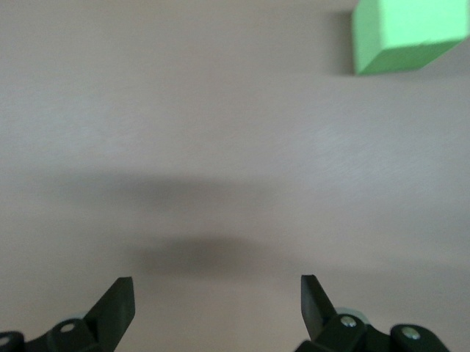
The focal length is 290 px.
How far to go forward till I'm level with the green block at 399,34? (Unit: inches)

2.4 in

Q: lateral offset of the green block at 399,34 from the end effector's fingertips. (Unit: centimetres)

right 13.1 cm

